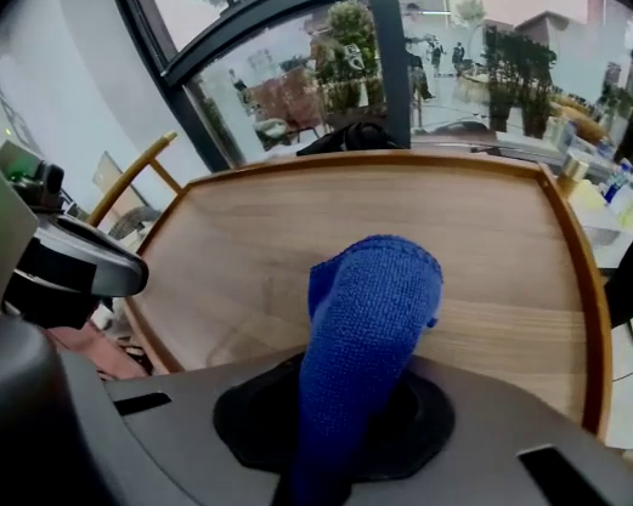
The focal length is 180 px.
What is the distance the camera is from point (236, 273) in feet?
0.597

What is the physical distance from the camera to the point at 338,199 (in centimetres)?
18.4

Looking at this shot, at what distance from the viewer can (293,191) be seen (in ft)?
0.726

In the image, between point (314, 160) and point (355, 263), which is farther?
point (314, 160)

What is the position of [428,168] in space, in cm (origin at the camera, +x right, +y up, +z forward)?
(11.6, 9.1, 16.2)

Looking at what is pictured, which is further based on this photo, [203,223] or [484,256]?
[203,223]

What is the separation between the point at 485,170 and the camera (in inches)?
5.23

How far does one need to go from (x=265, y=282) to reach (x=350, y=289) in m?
0.115

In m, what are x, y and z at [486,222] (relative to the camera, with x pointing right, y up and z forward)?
(0.134, 0.025, 0.109)

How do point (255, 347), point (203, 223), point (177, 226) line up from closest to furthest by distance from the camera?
1. point (255, 347)
2. point (203, 223)
3. point (177, 226)

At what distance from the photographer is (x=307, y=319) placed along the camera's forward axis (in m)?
0.127

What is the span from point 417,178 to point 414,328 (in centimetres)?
16.2

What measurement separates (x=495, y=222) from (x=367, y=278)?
0.137m

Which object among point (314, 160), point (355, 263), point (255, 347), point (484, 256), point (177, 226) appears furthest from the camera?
point (177, 226)

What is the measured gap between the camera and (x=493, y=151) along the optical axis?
16.09 inches

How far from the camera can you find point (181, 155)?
0.720m

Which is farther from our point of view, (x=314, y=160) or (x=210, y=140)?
(x=210, y=140)

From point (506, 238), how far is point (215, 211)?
0.356 m

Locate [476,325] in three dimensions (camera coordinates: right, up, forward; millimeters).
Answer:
(94, -44, 81)

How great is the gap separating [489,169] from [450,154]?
4.4 centimetres

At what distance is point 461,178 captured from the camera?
140mm

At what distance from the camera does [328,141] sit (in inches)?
21.46

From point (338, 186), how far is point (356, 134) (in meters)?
0.476
